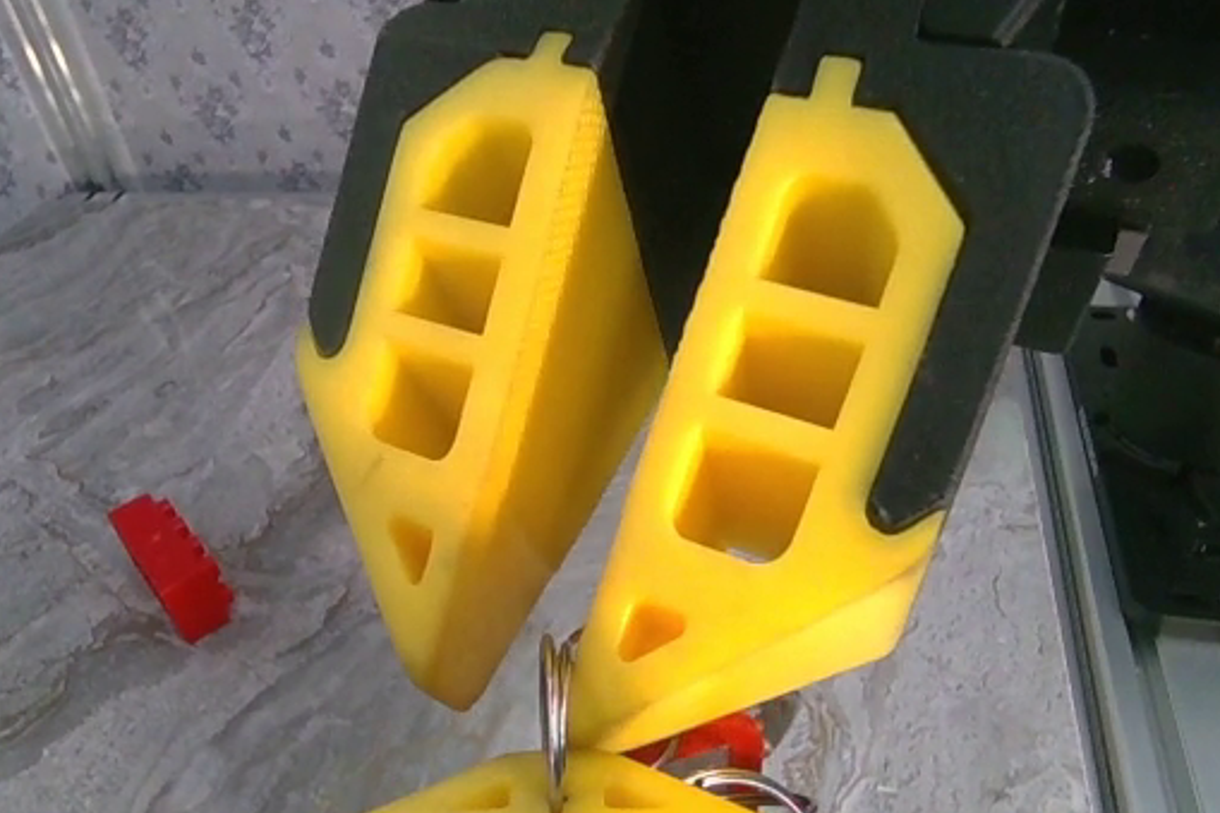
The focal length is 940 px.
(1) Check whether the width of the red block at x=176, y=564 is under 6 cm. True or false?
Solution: true
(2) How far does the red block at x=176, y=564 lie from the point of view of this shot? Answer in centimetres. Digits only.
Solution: 36.8
